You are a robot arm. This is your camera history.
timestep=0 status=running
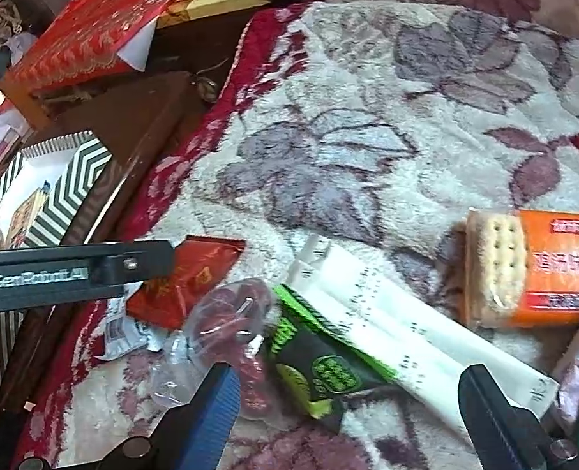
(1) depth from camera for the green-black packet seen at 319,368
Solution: 15.1 centimetres
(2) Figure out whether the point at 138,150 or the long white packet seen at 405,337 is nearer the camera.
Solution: the long white packet seen at 405,337
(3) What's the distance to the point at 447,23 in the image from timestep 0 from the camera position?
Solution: 29.3 centimetres
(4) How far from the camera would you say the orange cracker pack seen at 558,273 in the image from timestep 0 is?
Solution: 15.3 centimetres
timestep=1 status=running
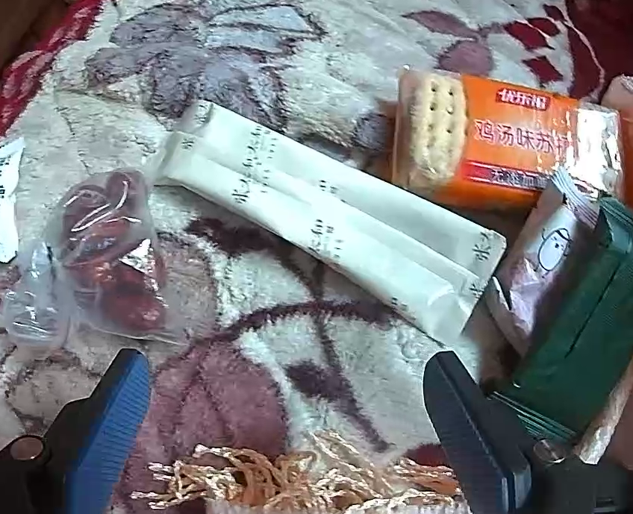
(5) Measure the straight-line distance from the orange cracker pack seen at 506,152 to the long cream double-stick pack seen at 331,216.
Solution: 7.9 centimetres
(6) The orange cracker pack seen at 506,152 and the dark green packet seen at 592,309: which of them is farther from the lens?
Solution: the orange cracker pack
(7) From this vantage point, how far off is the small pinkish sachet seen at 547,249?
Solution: 15.8 centimetres
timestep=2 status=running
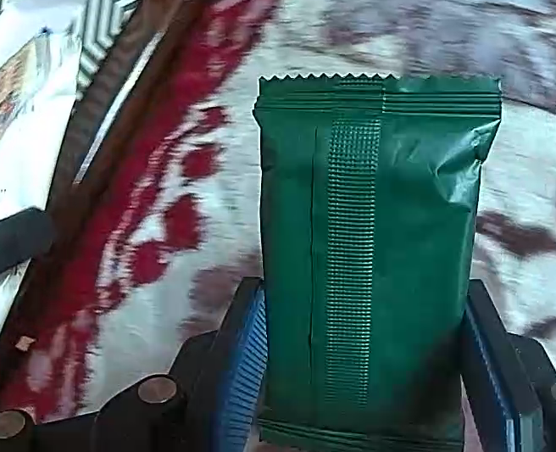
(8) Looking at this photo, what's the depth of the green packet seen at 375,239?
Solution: 10.1 centimetres
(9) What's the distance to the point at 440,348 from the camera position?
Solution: 10.1 centimetres
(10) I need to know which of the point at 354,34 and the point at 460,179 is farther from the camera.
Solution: the point at 354,34
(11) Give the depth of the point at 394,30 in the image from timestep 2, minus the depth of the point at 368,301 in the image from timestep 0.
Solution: 3.9 centimetres
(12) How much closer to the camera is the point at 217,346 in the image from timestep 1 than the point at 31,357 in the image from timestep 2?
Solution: 12.4 centimetres
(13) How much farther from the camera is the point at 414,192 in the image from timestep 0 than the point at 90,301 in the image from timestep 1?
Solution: 7.1 centimetres
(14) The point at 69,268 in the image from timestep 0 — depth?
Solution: 12.2 centimetres
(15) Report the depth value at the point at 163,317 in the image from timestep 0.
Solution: 20.4 centimetres
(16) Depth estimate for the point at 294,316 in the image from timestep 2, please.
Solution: 10.9 centimetres
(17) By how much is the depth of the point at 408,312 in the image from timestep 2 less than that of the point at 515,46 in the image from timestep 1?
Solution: 14.2 centimetres
